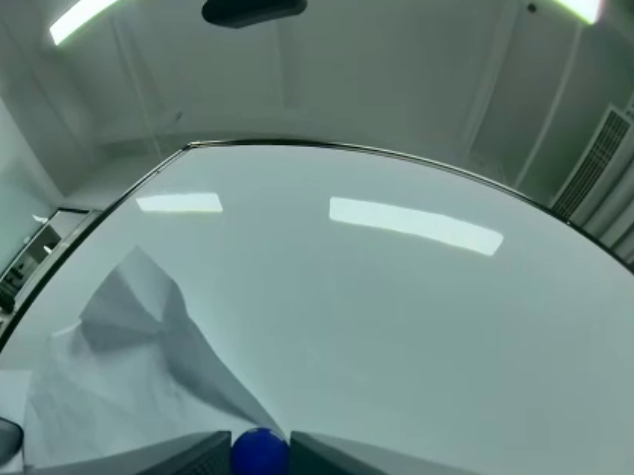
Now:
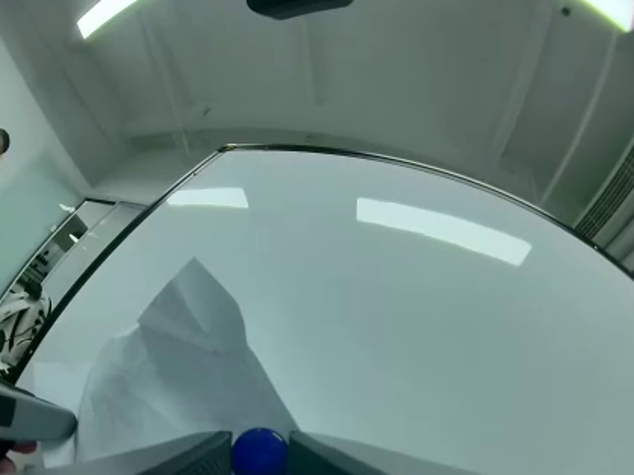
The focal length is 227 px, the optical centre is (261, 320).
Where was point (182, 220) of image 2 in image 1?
[144, 218]
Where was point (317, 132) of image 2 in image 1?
[289, 134]
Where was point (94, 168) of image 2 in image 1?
[67, 177]
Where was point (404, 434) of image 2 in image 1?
[389, 432]
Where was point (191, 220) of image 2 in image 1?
[153, 218]
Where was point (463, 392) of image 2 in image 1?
[451, 380]
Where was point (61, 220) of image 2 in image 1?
[34, 231]
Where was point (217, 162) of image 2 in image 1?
[181, 160]
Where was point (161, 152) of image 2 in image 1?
[134, 158]
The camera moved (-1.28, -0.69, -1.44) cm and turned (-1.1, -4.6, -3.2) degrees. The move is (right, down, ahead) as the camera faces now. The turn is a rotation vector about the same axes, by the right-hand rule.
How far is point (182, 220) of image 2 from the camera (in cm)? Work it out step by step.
In image 1: (144, 218)
Lens distortion: too large to triangulate
Depth by eye ≈ 26.0 cm
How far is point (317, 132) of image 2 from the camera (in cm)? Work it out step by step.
In image 1: (289, 134)
Lens distortion: too large to triangulate
Depth by eye ≈ 156.4 cm
